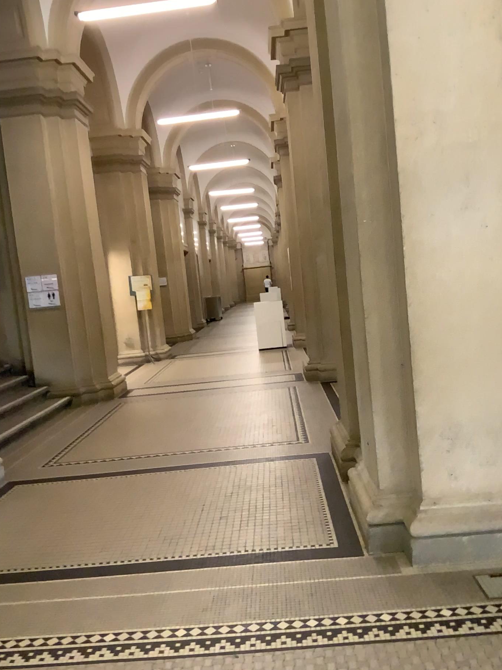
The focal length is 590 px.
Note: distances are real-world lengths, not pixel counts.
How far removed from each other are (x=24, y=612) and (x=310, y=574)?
4.53ft

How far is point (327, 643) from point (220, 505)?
1649mm

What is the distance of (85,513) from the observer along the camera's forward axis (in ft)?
13.1

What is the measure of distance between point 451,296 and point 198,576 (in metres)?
1.87

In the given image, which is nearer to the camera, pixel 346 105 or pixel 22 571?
pixel 346 105

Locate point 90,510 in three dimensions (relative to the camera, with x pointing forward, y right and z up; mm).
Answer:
(4049, -1106, -1215)

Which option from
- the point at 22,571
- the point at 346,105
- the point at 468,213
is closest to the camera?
the point at 468,213

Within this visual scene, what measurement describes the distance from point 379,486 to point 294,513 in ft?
2.45

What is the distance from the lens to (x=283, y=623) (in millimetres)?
2476

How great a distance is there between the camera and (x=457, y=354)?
284 centimetres

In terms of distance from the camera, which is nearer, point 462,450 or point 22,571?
point 462,450

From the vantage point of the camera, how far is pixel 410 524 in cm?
290

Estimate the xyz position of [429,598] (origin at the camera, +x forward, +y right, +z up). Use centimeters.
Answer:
(256, 78, -115)

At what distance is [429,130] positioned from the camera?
275 cm

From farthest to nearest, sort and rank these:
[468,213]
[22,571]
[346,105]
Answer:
[22,571], [346,105], [468,213]

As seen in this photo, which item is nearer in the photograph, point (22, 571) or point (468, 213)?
point (468, 213)

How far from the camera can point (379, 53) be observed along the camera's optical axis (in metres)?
2.80

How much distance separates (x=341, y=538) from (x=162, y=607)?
41.6 inches

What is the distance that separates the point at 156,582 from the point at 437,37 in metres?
2.94

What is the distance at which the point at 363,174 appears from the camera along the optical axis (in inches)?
117

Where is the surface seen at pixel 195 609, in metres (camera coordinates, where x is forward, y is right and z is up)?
(2.65, -0.25, -1.24)

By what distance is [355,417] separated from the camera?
12.9ft

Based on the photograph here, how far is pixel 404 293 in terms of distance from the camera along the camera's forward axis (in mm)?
2906
